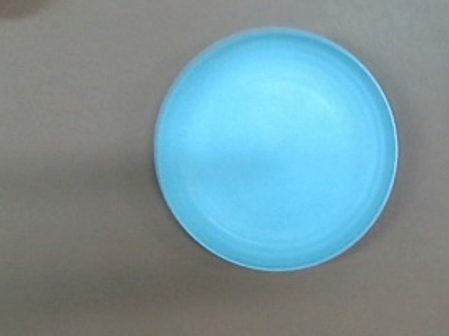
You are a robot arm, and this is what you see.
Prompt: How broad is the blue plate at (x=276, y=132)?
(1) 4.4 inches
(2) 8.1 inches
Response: 2

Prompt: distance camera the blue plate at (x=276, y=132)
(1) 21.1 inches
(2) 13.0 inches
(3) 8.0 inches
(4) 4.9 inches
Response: 1

